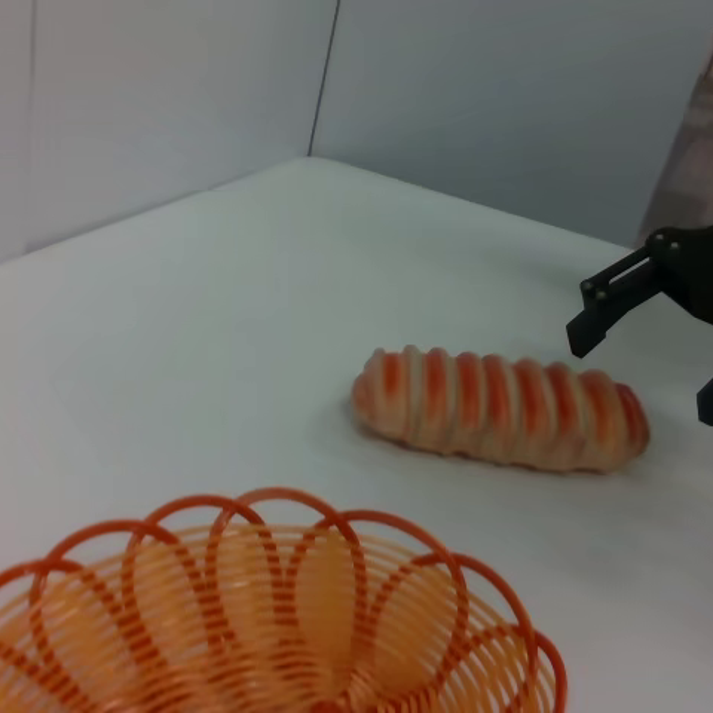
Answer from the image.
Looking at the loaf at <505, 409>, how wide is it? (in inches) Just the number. 2.0
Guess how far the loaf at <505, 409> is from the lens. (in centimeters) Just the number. 41.9
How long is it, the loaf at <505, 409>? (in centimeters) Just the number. 14.5
